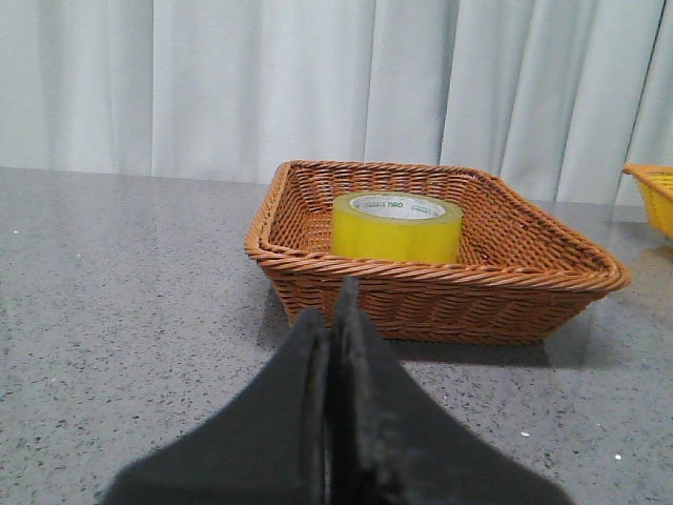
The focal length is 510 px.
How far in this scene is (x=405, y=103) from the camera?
754 millimetres

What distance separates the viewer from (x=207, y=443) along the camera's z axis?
6.2cm

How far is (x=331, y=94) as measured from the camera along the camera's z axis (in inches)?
29.38

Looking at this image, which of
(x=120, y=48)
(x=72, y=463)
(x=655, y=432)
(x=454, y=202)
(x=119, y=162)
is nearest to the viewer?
(x=72, y=463)

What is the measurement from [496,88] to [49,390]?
26.74 inches

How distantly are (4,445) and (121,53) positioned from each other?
60.6 centimetres

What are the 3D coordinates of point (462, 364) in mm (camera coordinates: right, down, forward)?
(78, 85, 325)

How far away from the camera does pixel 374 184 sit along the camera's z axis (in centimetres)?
61.6

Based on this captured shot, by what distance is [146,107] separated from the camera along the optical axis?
0.744 m

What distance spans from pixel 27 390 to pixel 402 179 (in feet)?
1.446

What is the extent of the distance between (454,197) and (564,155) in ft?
0.976

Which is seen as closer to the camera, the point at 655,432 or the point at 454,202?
the point at 655,432

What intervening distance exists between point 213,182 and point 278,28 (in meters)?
0.239

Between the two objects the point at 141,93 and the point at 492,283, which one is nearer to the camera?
the point at 492,283

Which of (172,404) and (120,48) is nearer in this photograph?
(172,404)

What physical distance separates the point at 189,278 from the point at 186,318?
7.0 centimetres

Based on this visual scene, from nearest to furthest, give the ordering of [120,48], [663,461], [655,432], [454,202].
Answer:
[663,461], [655,432], [454,202], [120,48]

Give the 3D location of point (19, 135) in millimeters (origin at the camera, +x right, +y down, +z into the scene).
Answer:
(-463, -137, 758)

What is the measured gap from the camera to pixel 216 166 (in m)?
0.781

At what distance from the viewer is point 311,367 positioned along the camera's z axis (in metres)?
0.089

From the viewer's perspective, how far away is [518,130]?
2.540 ft

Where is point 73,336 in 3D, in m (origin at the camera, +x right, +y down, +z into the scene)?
(-0.169, 0.068, 0.332)

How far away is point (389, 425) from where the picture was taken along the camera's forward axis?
0.067 meters
